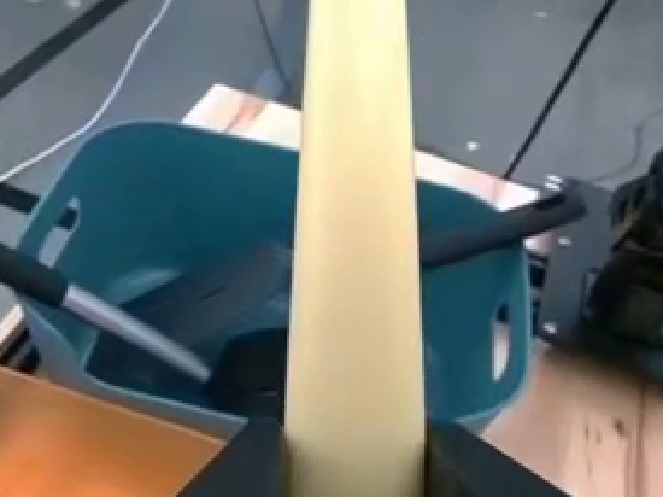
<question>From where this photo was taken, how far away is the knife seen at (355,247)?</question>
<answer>11.1 cm</answer>
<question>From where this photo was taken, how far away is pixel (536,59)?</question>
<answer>291.0 cm</answer>
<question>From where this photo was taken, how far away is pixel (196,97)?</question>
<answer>233.7 cm</answer>
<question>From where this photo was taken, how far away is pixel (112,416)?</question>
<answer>40.5 cm</answer>
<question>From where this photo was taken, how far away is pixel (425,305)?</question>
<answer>53.6 cm</answer>
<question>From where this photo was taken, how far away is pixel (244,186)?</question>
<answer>51.4 cm</answer>
